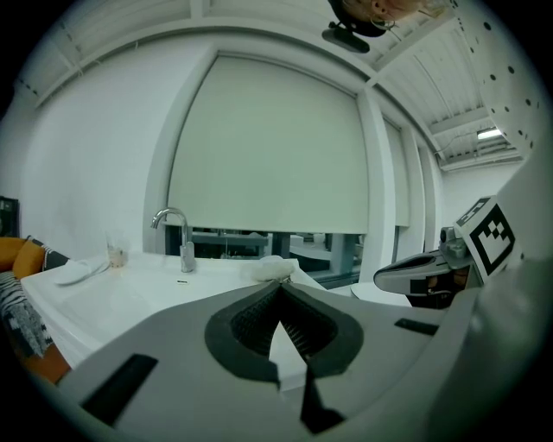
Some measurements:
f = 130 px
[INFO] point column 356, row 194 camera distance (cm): 99
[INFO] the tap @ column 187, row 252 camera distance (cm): 42
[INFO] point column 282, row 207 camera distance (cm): 81
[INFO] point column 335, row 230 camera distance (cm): 93
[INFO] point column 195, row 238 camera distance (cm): 117
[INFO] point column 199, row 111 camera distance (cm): 64
